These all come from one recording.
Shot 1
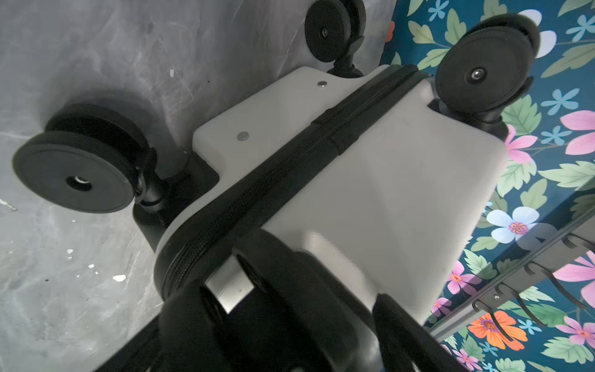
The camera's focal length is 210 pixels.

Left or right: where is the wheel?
left
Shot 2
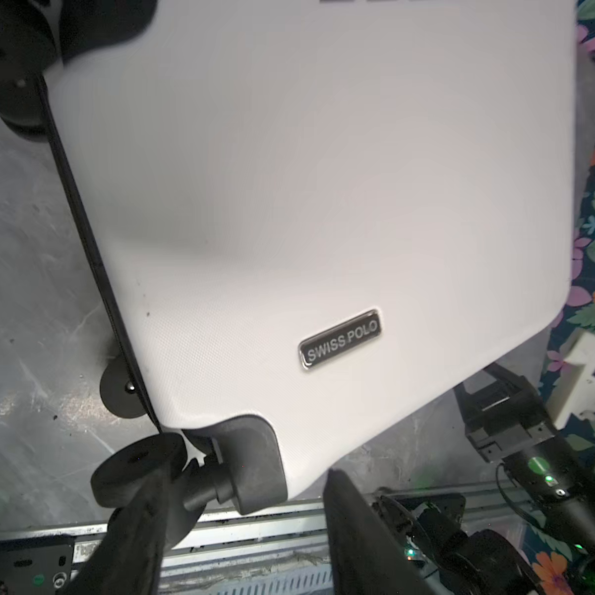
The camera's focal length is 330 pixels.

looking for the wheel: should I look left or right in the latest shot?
left
